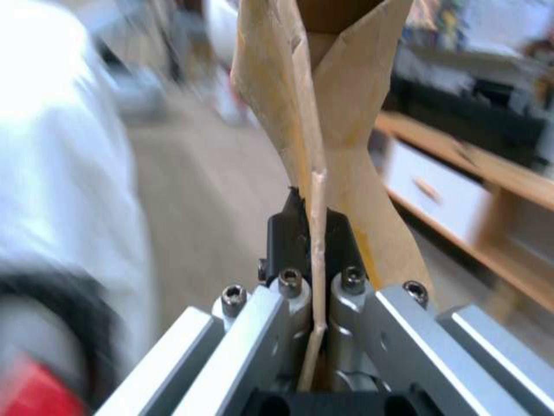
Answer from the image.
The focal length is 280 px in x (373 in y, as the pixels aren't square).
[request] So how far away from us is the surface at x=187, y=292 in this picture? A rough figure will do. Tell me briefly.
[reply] 91 cm from the camera.
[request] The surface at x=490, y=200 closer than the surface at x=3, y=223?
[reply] no
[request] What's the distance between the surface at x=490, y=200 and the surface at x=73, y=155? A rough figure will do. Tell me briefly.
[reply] 126 cm or so.
